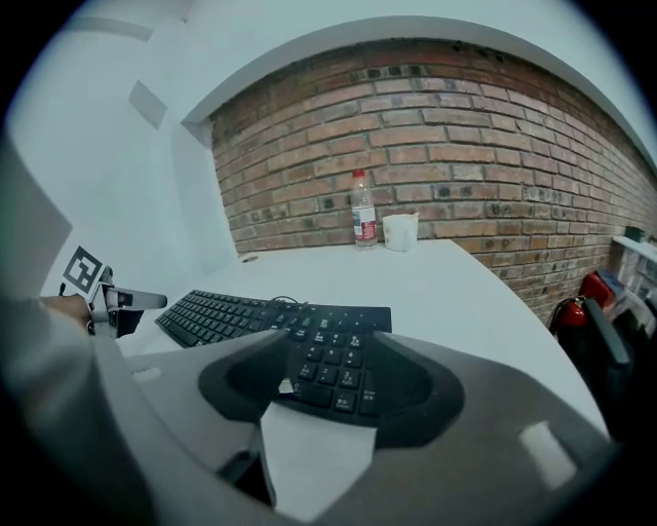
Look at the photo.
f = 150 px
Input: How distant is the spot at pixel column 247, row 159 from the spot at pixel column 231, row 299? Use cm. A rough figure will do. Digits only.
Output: 56
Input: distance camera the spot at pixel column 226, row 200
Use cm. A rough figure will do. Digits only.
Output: 62
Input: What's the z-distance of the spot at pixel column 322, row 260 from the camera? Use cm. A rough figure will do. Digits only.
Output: 43
